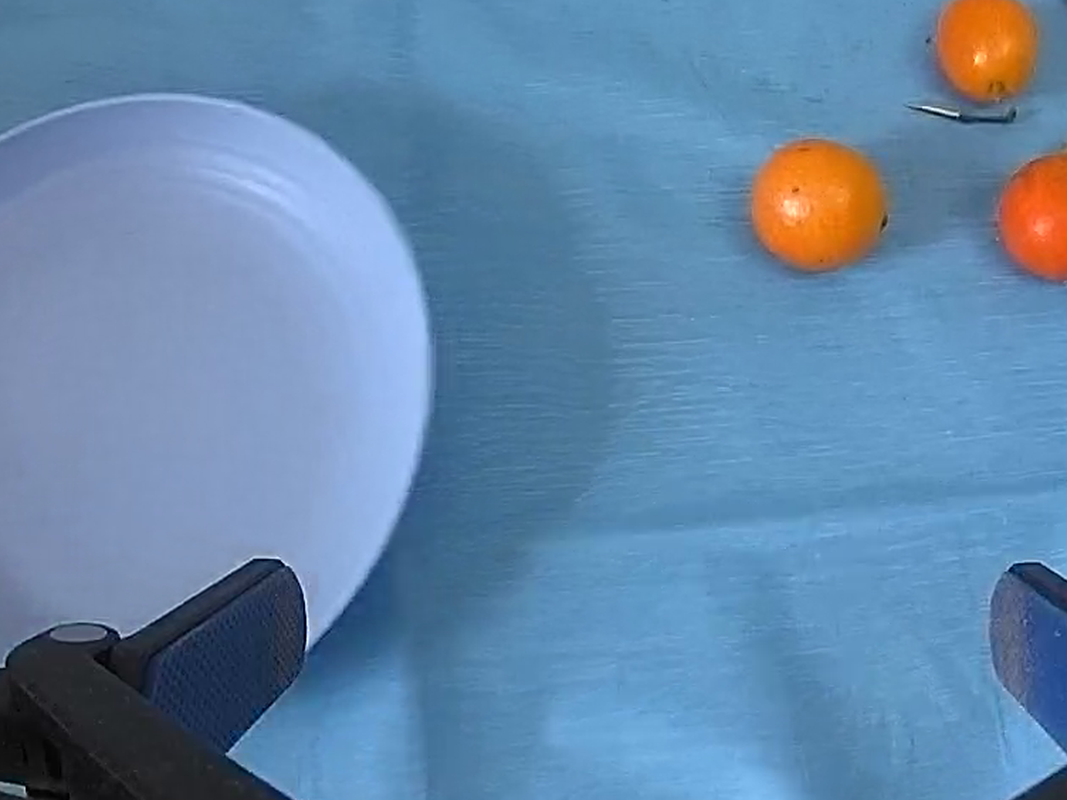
Measure the width of the orange seen at (813, 204) from the image. No need to be exact.
Approximately 38 millimeters.

what is distance between the blue cloth seen at (680, 595) and the orange seen at (813, 204)
No need to be exact.
Approximately 111 millimeters.

Estimate how far from the lens the orange seen at (813, 204) is. No need to be exact.
Approximately 288 millimeters.

